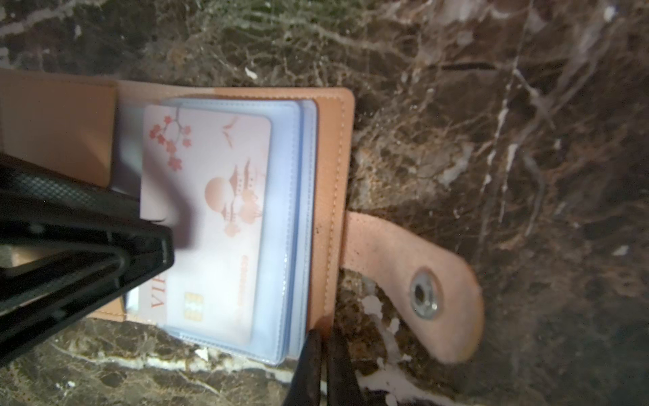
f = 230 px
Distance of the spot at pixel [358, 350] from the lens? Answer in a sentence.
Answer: I'd estimate 9.5 cm.
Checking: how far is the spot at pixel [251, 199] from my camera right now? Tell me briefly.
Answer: Estimated at 8.6 cm.
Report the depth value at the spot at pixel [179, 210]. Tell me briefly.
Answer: Depth: 9.3 cm.
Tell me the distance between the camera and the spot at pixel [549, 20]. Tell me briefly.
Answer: Close to 7.2 cm.
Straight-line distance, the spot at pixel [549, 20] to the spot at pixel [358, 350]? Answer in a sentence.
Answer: My estimate is 12.7 cm.
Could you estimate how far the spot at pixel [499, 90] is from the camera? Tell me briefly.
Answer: 7.6 cm or so.
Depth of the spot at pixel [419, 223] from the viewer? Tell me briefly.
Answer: Depth: 8.6 cm.
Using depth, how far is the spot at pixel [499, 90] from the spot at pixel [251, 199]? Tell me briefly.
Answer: 9.3 cm or so.
